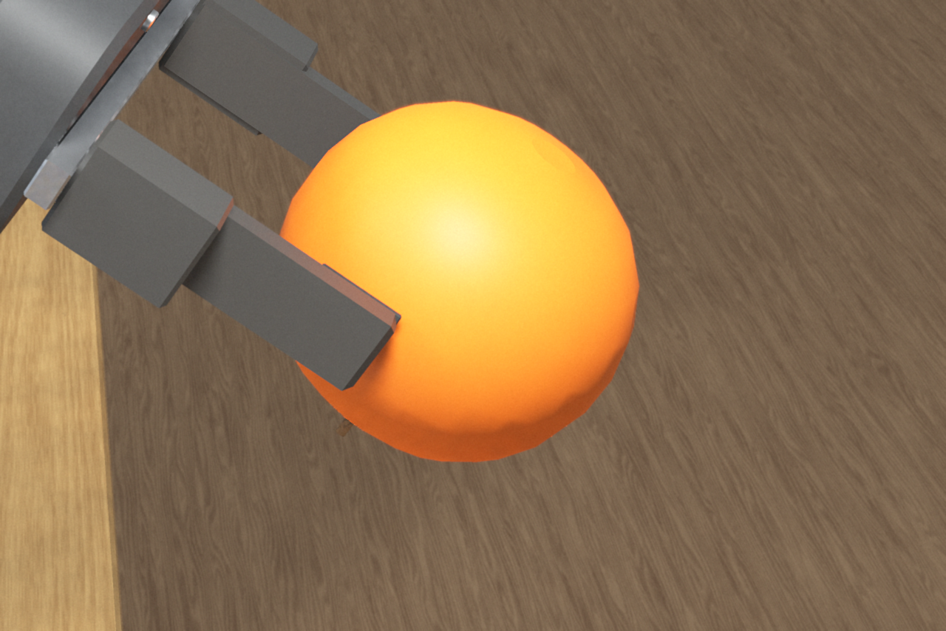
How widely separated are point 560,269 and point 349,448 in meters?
2.42

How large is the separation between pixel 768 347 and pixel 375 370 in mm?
2652

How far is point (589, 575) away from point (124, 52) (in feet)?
7.17

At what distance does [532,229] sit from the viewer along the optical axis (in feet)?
1.66

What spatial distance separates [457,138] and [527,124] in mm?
27

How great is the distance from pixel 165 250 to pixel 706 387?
2.58m

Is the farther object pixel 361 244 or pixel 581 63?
pixel 581 63

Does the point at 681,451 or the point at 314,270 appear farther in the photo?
the point at 681,451

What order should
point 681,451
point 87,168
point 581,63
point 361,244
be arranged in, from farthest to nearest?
point 581,63
point 681,451
point 361,244
point 87,168

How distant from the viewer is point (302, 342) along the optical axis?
498mm

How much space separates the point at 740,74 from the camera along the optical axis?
4013mm

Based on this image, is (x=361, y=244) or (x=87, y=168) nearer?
(x=87, y=168)

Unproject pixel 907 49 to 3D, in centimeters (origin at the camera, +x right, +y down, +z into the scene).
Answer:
(73.7, -45.1, 410.3)

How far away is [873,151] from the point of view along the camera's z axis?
3.71m

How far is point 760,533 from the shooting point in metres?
2.73

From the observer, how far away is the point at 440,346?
1.655 feet

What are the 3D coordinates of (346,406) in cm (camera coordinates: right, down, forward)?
(-2.7, 2.0, 52.4)

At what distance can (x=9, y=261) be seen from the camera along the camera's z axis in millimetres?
1234

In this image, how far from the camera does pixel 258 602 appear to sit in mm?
2620

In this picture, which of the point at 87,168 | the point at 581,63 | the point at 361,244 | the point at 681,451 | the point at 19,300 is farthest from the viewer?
the point at 581,63

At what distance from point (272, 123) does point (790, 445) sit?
2.37 metres

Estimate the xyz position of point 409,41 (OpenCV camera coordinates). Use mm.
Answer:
(-110, -476, 4192)

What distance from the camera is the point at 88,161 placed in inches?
18.71
